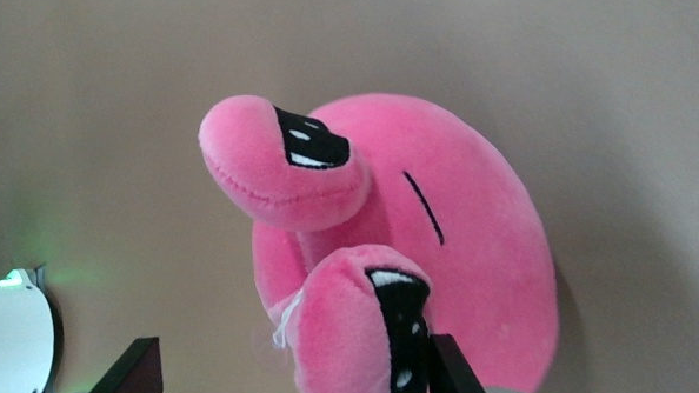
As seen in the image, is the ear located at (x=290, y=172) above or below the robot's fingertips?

Above

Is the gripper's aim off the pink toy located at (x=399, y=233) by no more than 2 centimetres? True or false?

False

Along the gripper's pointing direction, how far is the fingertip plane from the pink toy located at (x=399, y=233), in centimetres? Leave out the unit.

1.6

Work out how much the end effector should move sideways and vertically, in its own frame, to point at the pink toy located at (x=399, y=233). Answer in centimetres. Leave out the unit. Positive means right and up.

[4.0, 3.6]

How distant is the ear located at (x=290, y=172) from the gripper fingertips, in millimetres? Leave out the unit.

63

